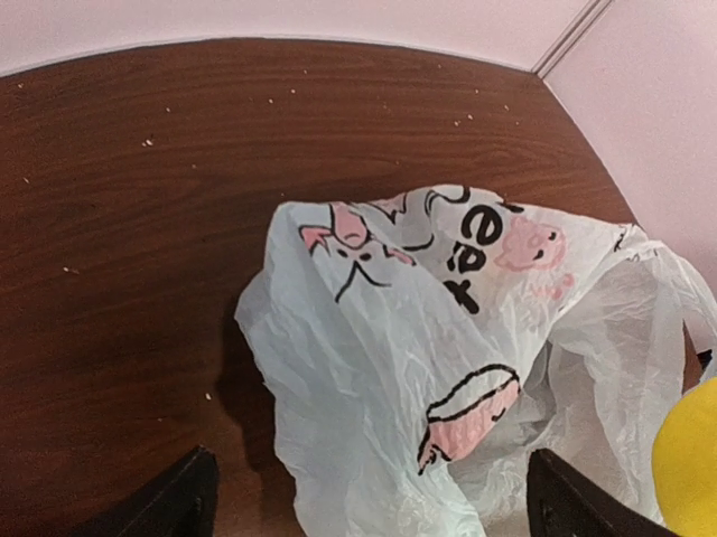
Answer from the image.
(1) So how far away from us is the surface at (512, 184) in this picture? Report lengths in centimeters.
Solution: 45.7 cm
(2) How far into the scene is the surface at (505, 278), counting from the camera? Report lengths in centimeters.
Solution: 16.7 cm
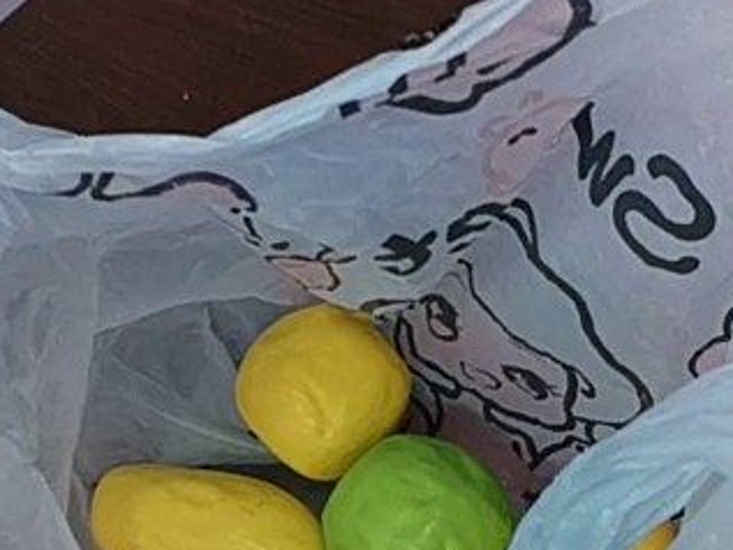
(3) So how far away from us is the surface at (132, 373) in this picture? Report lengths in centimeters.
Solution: 38.7 cm
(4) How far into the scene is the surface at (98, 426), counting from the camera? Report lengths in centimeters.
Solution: 37.5 cm
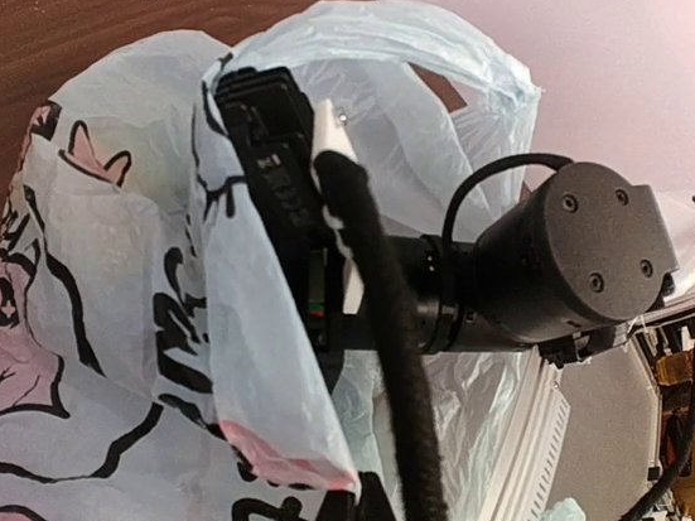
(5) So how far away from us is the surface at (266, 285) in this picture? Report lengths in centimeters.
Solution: 9.9 cm
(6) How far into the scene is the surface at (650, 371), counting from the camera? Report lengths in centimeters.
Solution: 77.7 cm
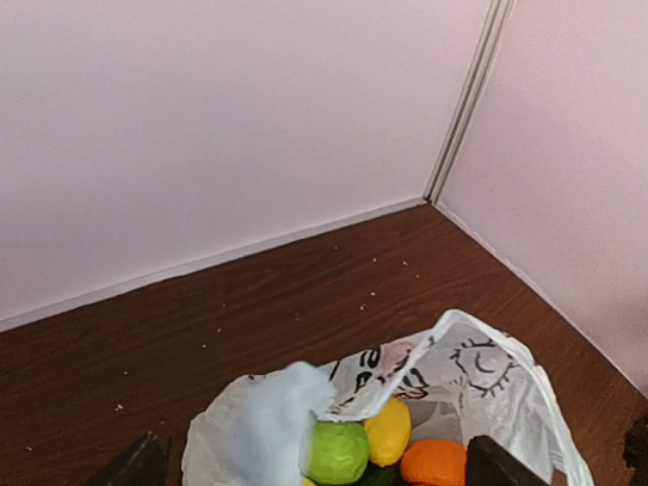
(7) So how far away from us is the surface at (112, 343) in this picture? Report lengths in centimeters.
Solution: 46.9 cm
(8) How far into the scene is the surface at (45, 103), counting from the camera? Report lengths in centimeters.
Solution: 35.2 cm
